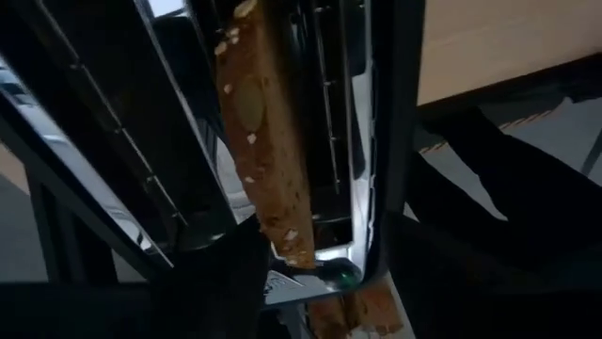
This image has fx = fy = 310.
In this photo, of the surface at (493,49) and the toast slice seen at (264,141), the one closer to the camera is the toast slice seen at (264,141).
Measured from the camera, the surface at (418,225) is 0.089 metres away.
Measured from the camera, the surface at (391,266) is 0.098 metres away.
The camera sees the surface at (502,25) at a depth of 0.275 metres.
